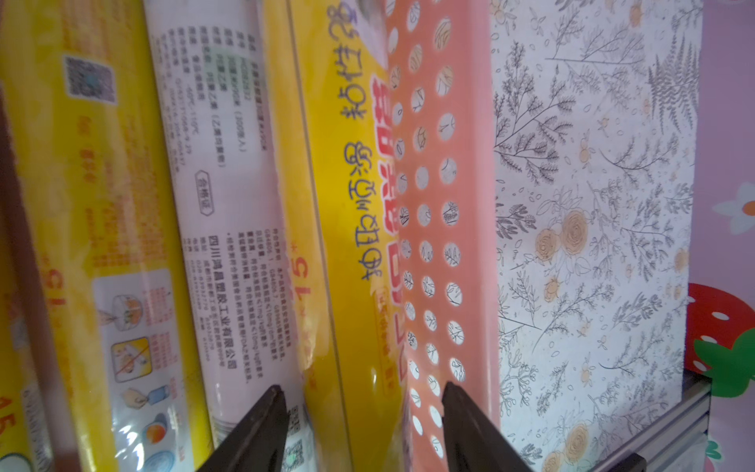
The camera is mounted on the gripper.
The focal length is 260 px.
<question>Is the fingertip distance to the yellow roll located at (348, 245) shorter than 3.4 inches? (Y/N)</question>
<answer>Y</answer>
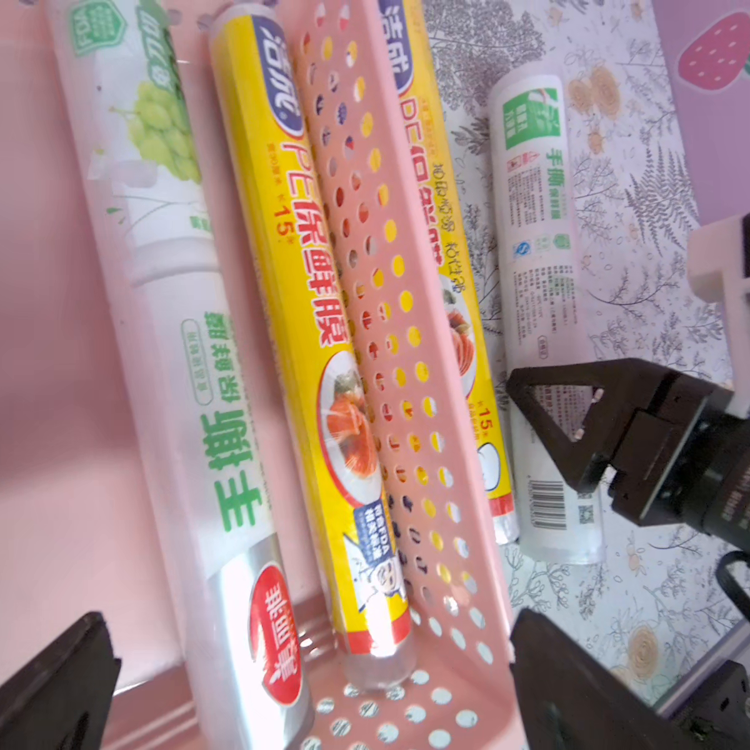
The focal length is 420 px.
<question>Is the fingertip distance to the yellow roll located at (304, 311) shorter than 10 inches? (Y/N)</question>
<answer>Y</answer>
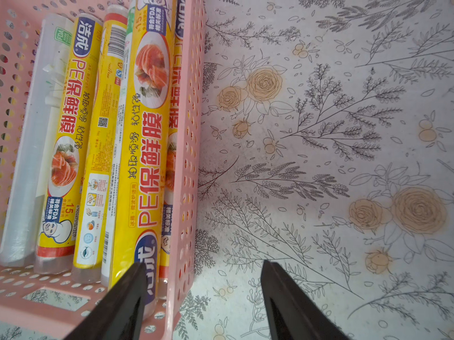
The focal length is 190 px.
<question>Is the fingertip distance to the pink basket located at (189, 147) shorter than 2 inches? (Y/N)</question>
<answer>N</answer>
